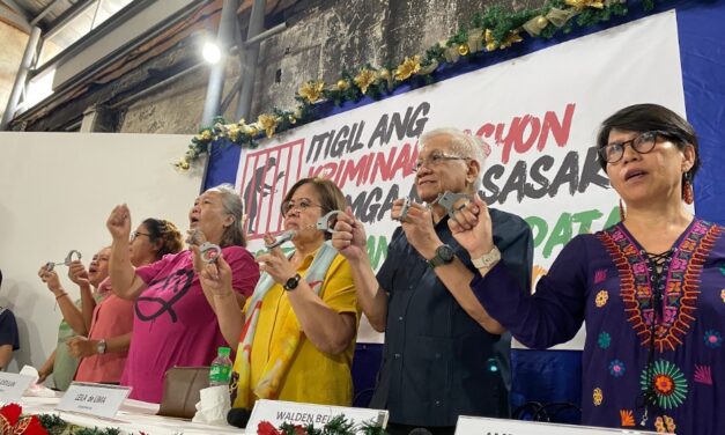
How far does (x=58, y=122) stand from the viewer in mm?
7234

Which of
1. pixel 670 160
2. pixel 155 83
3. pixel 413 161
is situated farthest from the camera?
pixel 155 83

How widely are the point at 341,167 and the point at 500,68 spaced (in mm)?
836

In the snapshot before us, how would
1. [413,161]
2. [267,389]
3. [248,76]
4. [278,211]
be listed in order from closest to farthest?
[267,389] → [413,161] → [278,211] → [248,76]

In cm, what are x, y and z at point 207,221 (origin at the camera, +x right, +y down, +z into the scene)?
(-57, 1, 216)

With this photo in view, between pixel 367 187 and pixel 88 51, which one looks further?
pixel 88 51

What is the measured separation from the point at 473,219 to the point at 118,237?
1.51m

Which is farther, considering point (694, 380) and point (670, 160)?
point (670, 160)

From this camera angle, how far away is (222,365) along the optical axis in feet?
4.69

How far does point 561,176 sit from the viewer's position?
6.15ft

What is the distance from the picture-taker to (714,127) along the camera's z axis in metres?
1.61

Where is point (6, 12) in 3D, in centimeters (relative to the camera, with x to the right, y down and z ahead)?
(-449, -259, 740)

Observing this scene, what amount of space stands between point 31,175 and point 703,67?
156 inches

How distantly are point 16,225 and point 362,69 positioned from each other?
2.69m

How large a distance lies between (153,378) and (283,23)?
3156 millimetres

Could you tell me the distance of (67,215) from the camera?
3.81 meters

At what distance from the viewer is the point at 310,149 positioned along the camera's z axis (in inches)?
113

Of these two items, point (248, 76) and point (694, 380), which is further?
point (248, 76)

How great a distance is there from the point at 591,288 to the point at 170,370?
40.8 inches

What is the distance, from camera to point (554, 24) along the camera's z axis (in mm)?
1991

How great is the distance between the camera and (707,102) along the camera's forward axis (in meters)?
1.63

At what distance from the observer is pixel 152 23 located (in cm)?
575

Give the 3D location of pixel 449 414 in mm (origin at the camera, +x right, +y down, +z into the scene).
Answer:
(188, 427, 1271)
